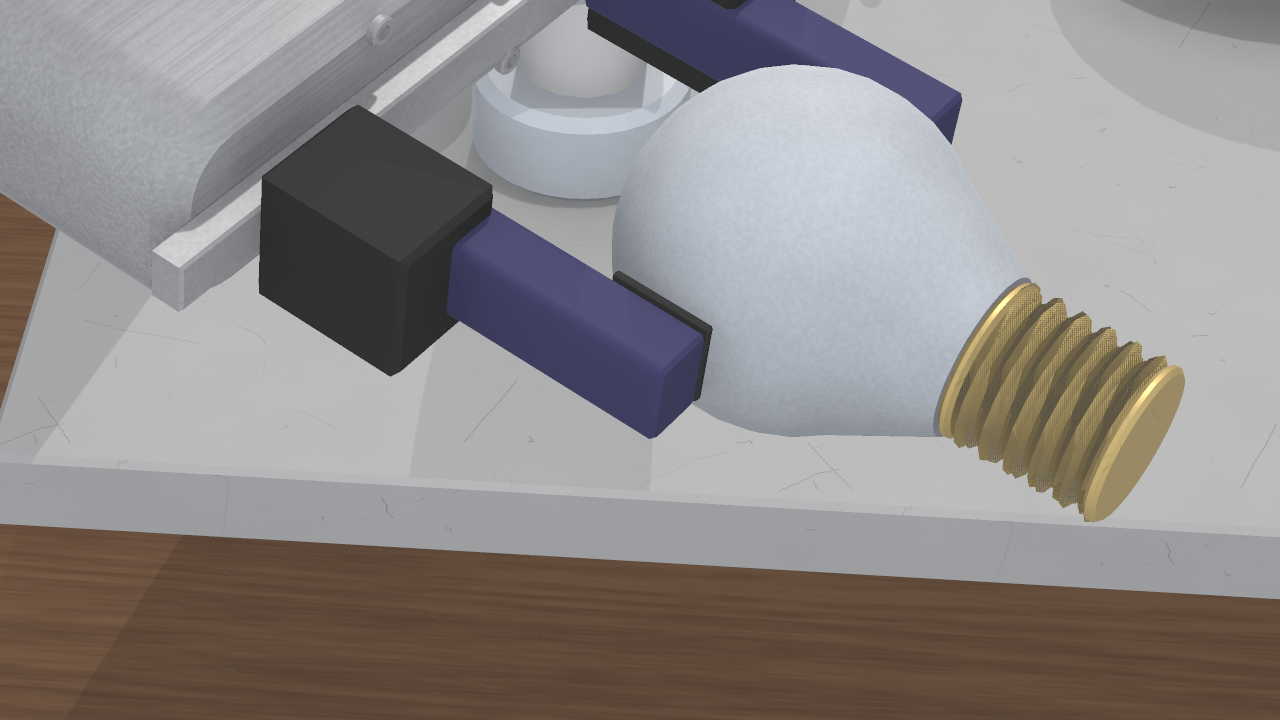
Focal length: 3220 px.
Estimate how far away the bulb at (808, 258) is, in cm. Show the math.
Physical size ≈ 7.5 cm
Edges: (667, 118), (1043, 492)
Size in pixels = sqrt((1043 - 667)^2 + (492 - 118)^2) = 530 px
Depth = focal length * physical size / size in pixels = 3220 * 7.5 / 530 = 45.6 cm
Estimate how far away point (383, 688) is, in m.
2.04
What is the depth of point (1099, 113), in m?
1.16
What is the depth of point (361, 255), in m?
0.45
